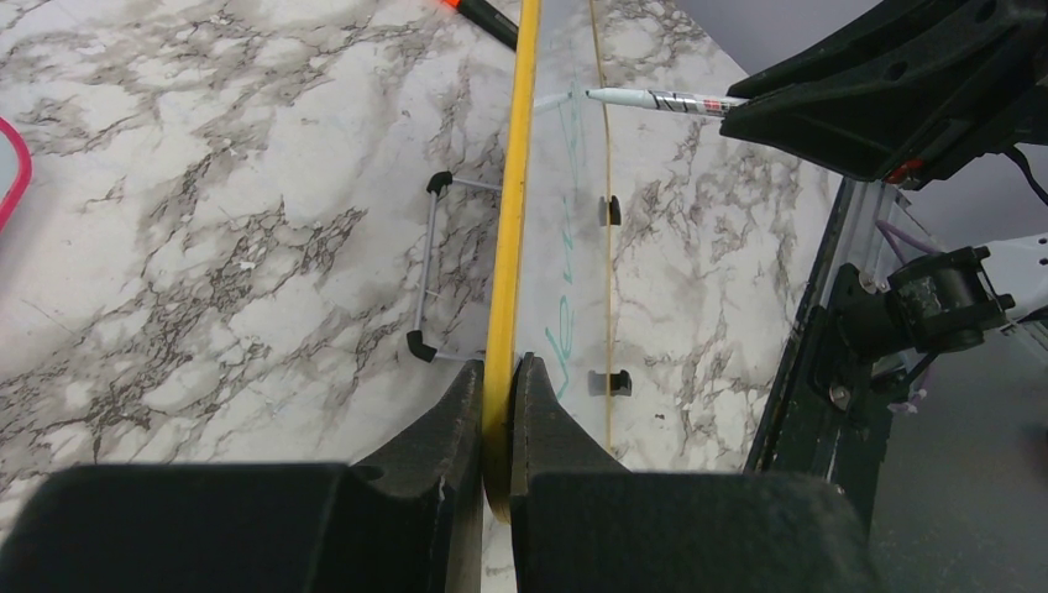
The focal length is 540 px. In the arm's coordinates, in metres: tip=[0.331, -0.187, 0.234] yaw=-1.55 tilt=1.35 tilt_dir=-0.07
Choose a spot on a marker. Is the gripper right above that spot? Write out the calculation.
Marker: pixel (711, 105)
Going straight down, the gripper lands at: (374, 477)
Error right in the image ≈ 0.118 m
Error up in the image ≈ 0.165 m
Image right, in the arm's axes = (cos(yaw), sin(yaw)) = (cos(-1.55), sin(-1.55)) = (0.021, -1.000)
Image up, in the arm's axes = (-sin(yaw), cos(yaw)) = (1.000, 0.021)
Move = error right × image right + error up × image up = 0.118 × (0.021, -1.000) + 0.165 × (1.000, 0.021) = (0.167, -0.115) m
Goal = tip + move = (0.331, -0.187) + (0.167, -0.115) = (0.498, -0.302) m
Length of the move = √(0.167² + (-0.115)²) = 0.203 m
Lined up (within 0.02 m)? 0.203 ≥ 0.02, so no
